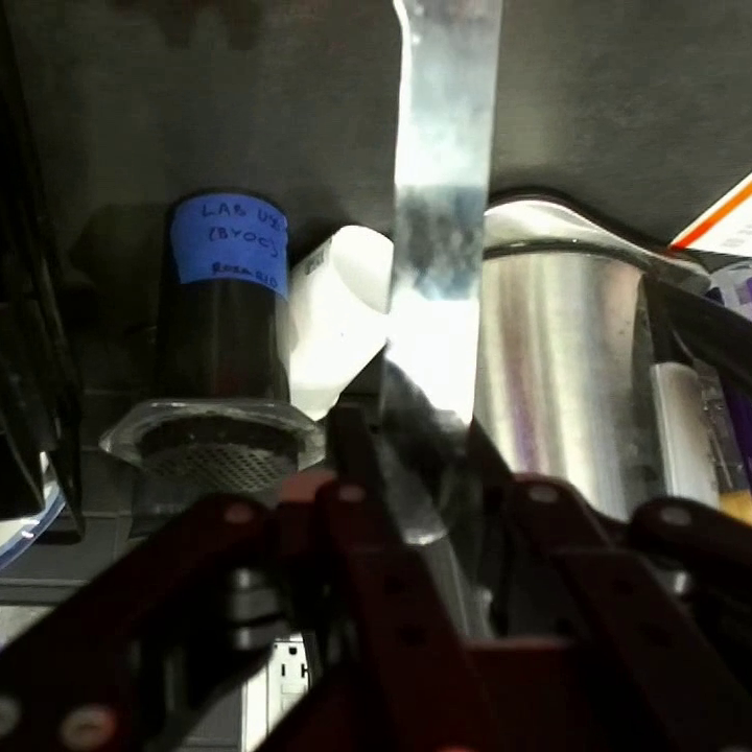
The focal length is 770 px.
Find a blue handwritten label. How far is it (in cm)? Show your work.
Position in the image: (230, 231)
Edge pixels: (170, 233), (287, 249)
Apparent size = √((287 - 170)² + (249 - 233)²) = 118 px
Real size ≈ 5.6 cm
Depth = focal length × real size / apparent size = 770 × 5.6 / 118 = 36.5 cm
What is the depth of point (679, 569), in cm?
11.3
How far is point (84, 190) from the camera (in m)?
0.366
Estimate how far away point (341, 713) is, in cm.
8.3
